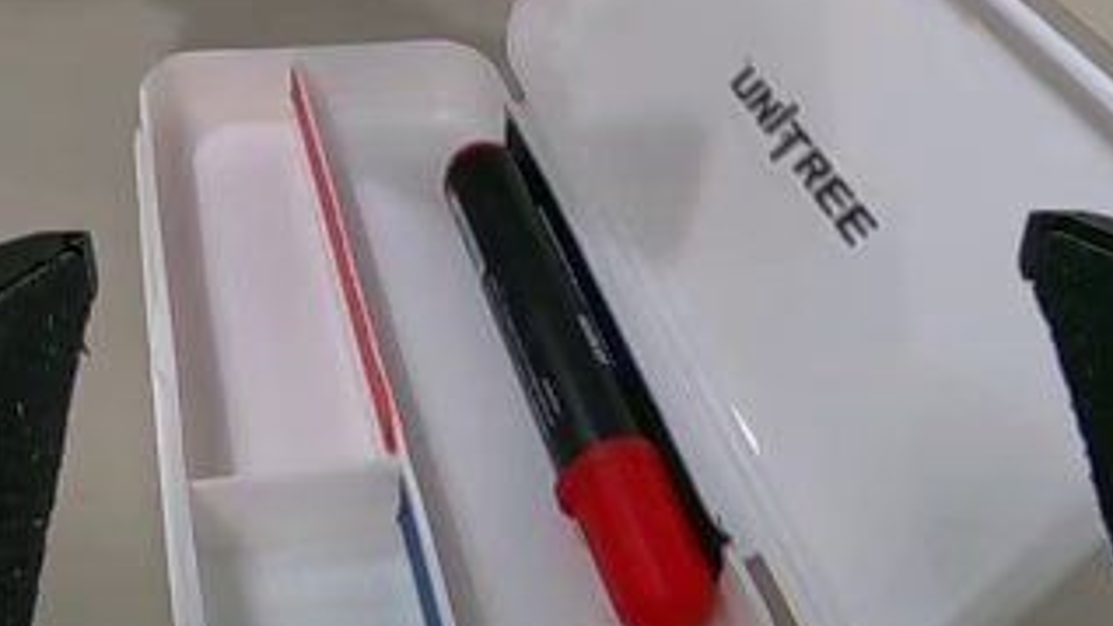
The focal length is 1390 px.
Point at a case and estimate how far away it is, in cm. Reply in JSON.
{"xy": [799, 120], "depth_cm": 25.1}
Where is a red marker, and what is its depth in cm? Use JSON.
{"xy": [610, 487], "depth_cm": 22.4}
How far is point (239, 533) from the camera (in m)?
0.227
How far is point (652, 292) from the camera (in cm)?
27.0
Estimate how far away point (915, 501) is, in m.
0.205
